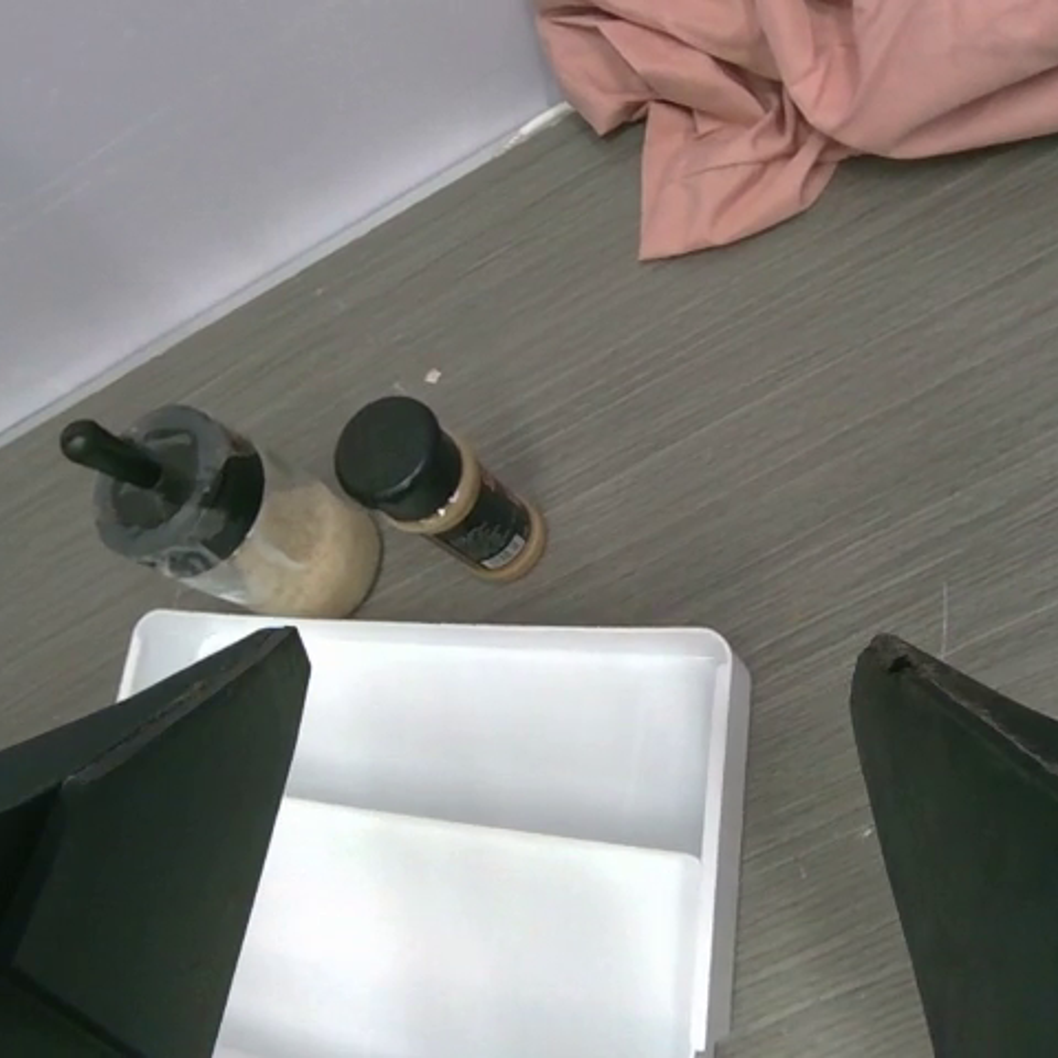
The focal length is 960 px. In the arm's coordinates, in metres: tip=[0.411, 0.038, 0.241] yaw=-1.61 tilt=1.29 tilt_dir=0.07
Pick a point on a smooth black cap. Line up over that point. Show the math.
Smooth black cap: pixel (395, 452)
Where the gripper would land: (796, 815)
Offset right in the picture ≈ -0.108 m
Offset up in the picture ≈ 0.112 m
Picture right, in the arm's axes = (cos(yaw), sin(yaw)) = (cos(-1.61), sin(-1.61)) = (-0.039, -0.999)
Picture up, in the arm's axes = (-sin(yaw), cos(yaw)) = (0.999, -0.039)
Move = offset right × picture right + offset up × picture up = -0.108 × (-0.039, -0.999) + 0.112 × (0.999, -0.039) = (0.116, 0.104) m
New position = tip + move = (0.411, 0.038) + (0.116, 0.104) = (0.527, 0.142) m
Length of the move = √(0.116² + 0.104²) = 0.156 m
Lined up before the move (within 0.02 m)? 0.156 ≥ 0.02, so no
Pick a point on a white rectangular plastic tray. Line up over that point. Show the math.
White rectangular plastic tray: pixel (492, 920)
Where the gripper would land: (796, 815)
Offset right in the picture ≈ -0.119 m
Offset up in the picture ≈ -0.034 m
Picture right, in the arm's axes = (cos(yaw), sin(yaw)) = (cos(-1.61), sin(-1.61)) = (-0.039, -0.999)
Picture up, in the arm's axes = (-sin(yaw), cos(yaw)) = (0.999, -0.039)
Move = offset right × picture right + offset up × picture up = -0.119 × (-0.039, -0.999) + (-0.034) × (0.999, -0.039) = (-0.029, 0.120) m
New position = tip + move = (0.411, 0.038) + (-0.029, 0.120) = (0.382, 0.158) m
Length of the move = √((-0.029)² + 0.120²) = 0.123 m
Lined up before the move (within 0.02 m)? 0.123 ≥ 0.02, so no
